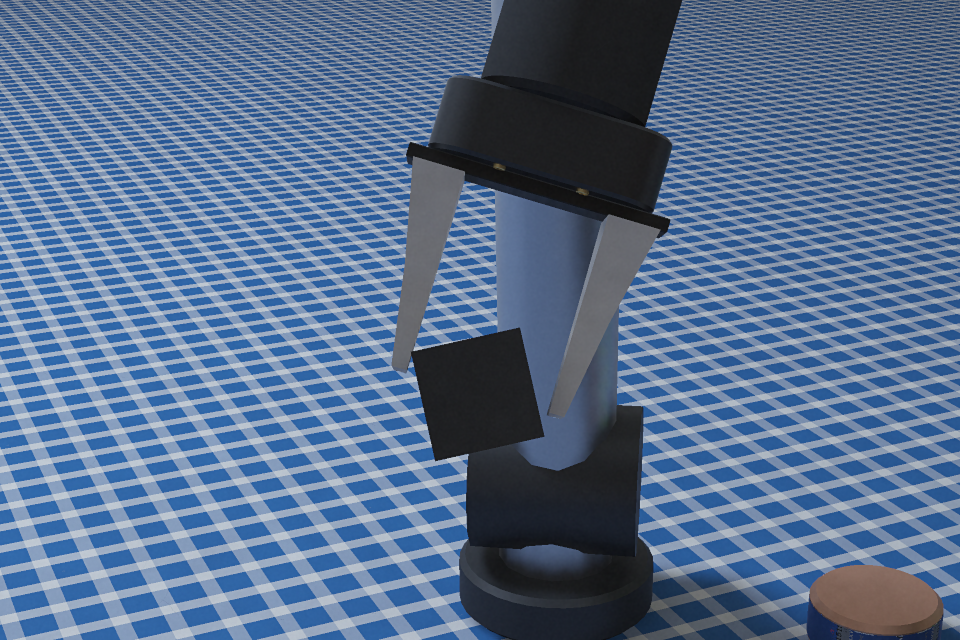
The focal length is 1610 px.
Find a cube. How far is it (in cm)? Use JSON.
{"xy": [477, 394], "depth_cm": 61.9}
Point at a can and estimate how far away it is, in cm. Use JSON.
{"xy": [873, 606], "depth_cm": 102.5}
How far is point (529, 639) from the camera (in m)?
1.04
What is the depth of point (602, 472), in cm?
101.9
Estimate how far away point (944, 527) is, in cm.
119.9
